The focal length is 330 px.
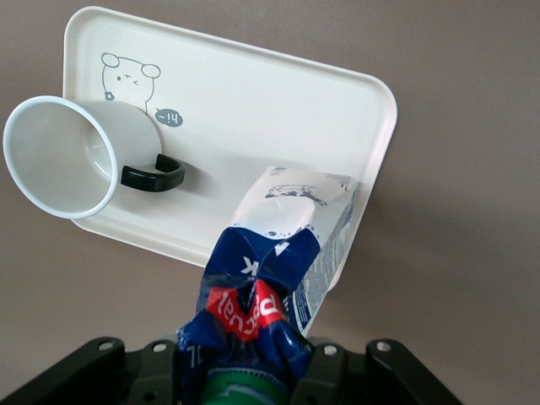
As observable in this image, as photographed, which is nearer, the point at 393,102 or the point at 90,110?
the point at 90,110

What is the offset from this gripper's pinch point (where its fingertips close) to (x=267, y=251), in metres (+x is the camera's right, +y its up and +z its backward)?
(0.009, 0.035, -0.002)

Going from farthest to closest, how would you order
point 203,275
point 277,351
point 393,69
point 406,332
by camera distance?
1. point 406,332
2. point 393,69
3. point 203,275
4. point 277,351

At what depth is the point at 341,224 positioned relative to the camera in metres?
0.239

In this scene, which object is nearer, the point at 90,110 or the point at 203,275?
the point at 203,275

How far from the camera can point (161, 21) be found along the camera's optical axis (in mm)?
292

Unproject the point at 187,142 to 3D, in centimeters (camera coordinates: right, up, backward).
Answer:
(-8.3, 6.1, -32.1)

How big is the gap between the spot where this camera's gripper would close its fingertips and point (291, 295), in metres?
0.029

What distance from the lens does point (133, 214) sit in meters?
0.356

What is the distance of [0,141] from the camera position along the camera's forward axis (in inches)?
13.78

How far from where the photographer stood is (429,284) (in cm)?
32.8

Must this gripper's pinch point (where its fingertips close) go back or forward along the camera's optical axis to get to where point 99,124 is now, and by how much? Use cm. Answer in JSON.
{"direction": "forward", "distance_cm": 7.3}

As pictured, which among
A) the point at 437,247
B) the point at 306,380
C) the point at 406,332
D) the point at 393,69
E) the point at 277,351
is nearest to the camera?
the point at 306,380

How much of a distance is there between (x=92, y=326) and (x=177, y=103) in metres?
0.310

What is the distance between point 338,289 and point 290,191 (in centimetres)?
15.8

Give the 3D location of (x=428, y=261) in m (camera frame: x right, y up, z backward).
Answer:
(0.154, -0.057, -0.321)

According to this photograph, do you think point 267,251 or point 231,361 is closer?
point 231,361

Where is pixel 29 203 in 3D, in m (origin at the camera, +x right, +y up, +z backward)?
(-0.282, 0.000, -0.375)

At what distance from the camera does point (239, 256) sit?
0.533ft

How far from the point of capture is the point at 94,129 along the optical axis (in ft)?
1.043

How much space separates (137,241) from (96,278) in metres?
0.085

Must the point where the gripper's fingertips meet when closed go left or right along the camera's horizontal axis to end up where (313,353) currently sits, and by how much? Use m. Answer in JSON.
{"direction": "right", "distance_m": 0.025}

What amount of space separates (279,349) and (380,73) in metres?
0.248

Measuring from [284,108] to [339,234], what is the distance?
12.9cm

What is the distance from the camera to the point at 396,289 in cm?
33.5

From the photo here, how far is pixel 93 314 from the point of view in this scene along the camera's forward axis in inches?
16.15

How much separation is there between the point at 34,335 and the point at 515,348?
22.96 inches
